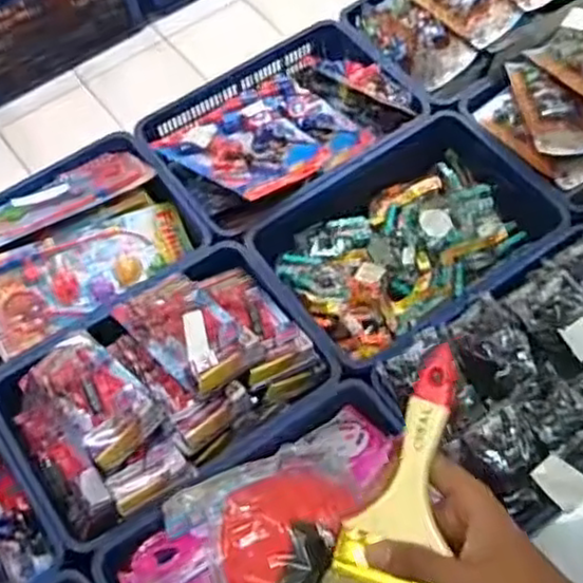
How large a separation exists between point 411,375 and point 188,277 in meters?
0.490

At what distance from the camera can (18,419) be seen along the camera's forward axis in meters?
1.424

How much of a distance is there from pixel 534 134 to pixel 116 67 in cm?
127.3

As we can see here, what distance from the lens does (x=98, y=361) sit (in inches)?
55.82

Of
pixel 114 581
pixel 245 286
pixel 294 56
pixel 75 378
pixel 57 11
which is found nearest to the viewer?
pixel 114 581

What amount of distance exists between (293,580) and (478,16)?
1597 mm

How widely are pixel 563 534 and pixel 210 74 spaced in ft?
5.216

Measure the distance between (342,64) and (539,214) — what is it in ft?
2.018

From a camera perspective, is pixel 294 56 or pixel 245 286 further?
pixel 294 56

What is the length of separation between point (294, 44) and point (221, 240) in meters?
0.697

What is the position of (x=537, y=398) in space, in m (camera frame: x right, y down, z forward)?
(0.464, 0.202, 1.362)

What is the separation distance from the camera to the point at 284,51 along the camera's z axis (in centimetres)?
198.9

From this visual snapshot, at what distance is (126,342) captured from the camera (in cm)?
146.0

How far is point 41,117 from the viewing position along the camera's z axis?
2.209 metres

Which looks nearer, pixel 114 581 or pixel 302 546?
pixel 302 546

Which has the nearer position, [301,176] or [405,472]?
[405,472]

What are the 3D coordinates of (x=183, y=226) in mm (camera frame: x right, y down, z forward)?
(-246, -146, 1686)

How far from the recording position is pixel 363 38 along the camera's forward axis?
6.178ft

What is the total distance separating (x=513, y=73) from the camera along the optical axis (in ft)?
5.569

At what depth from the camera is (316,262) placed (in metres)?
1.658

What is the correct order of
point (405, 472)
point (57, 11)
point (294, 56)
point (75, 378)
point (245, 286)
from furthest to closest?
point (57, 11), point (294, 56), point (245, 286), point (75, 378), point (405, 472)

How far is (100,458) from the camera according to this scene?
129.3 cm

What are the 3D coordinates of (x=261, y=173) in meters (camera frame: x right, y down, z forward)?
(-0.065, -0.254, 1.607)
